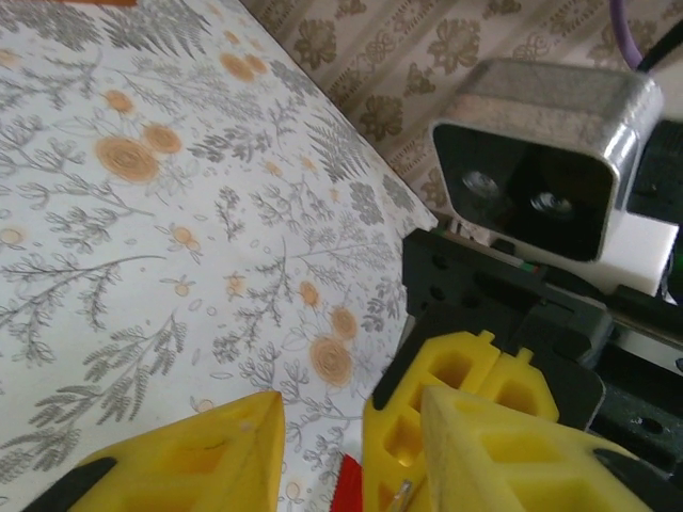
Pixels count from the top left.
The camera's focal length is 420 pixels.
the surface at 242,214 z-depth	332 millimeters
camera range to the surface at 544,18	498 millimeters
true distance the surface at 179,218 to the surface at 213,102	154 millimeters
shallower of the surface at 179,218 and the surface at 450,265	the surface at 450,265
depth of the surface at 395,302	415 millimeters
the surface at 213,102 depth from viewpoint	387 millimeters
